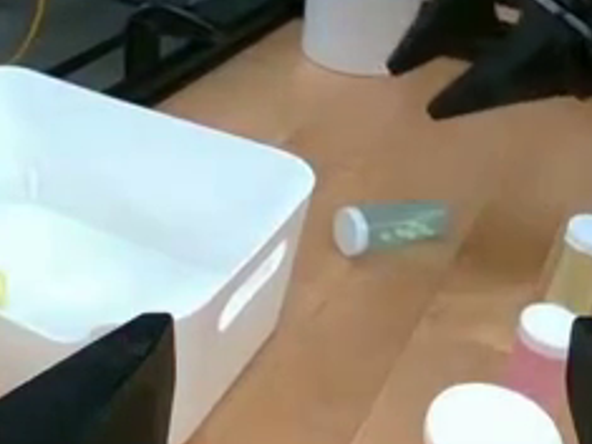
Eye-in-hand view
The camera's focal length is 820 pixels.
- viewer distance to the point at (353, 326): 40.2 cm
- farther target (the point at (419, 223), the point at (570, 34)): the point at (419, 223)
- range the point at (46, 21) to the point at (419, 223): 270.0 cm
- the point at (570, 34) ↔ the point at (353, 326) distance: 17.6 cm
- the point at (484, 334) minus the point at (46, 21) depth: -248.6 cm
